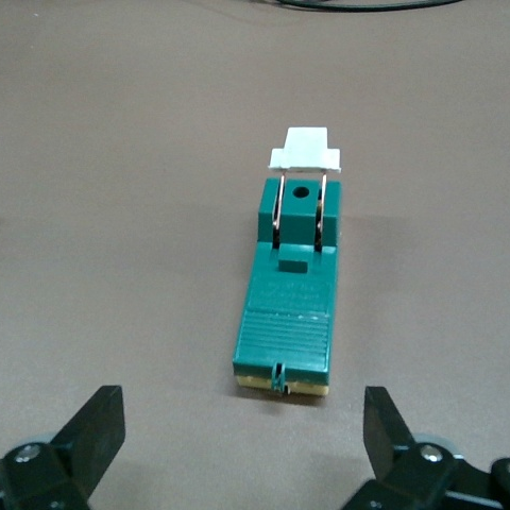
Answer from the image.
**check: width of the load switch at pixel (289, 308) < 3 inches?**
yes

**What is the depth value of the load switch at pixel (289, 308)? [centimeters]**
Roughly 19.4 centimeters from the viewpoint.

